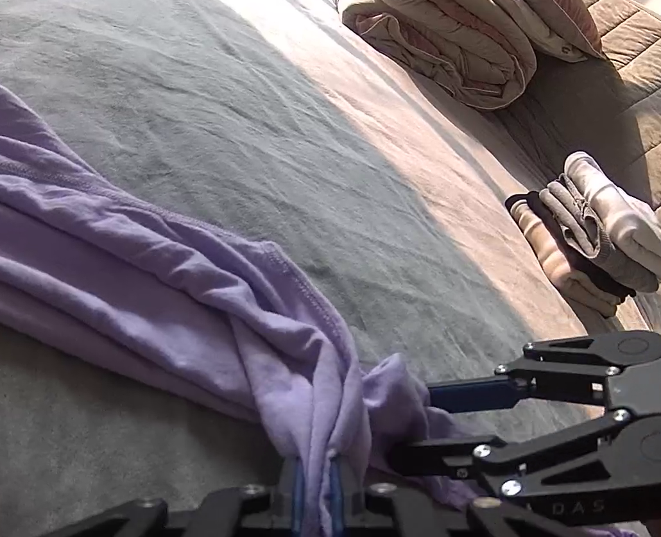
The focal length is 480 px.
<question>What is the distance between the camera and the point at (433, 49), in centimeters? A rough figure will do.</question>
<answer>approximately 107 centimetres</answer>
<question>Find the distance between the point at (532, 240) and the camera. I need it in centimeters. A rough figure will do.</question>
<answer>approximately 64 centimetres</answer>
<question>What's the camera's distance to the point at (1, 281), in centimeters? A rough figure will do.</question>
<answer>approximately 15 centimetres</answer>
